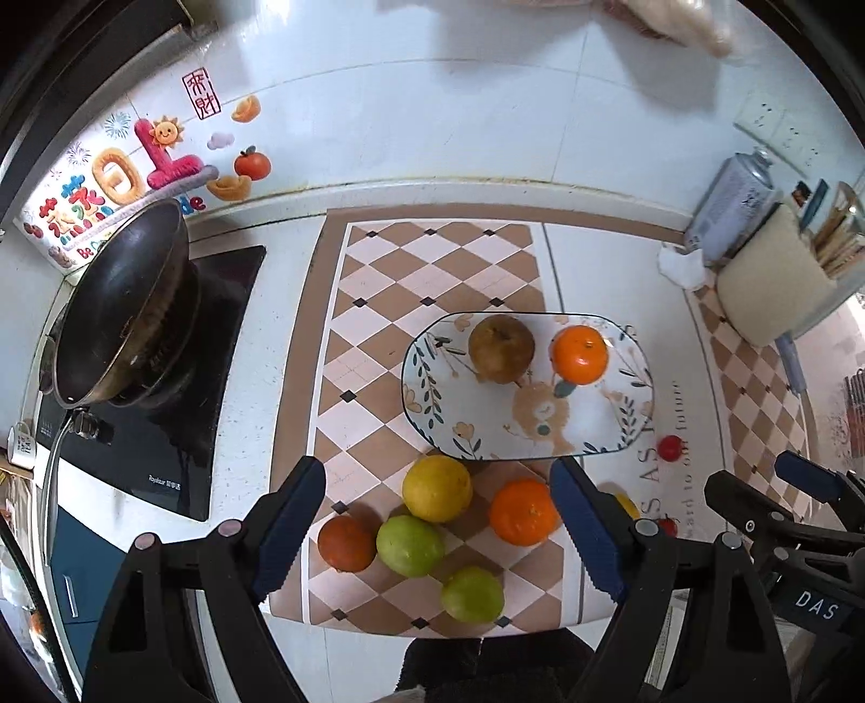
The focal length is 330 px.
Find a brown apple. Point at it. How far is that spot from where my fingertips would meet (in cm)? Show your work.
Where the fingertips would meet: pixel (435, 454), depth: about 13.1 cm
Brown apple: pixel (501, 349), depth: about 30.1 cm
Forward = object depth - fingertip depth = 30.1 - 13.1 = 17.0 cm
Right of the fingertips: about 6.1 cm
Down from the fingertips: about -5.2 cm
Straight-line distance = sqrt(forward^2 + right^2 + down^2) = sqrt(17.0^2 + 6.1^2 + (-5.2)^2) = 18.8 cm
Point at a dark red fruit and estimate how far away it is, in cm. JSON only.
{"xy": [346, 542], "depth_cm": 25.3}
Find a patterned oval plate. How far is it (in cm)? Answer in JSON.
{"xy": [590, 428], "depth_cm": 32.2}
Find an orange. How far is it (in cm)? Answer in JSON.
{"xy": [580, 355], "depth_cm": 30.7}
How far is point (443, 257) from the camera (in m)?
0.423
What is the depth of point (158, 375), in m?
0.303
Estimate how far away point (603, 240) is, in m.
0.436
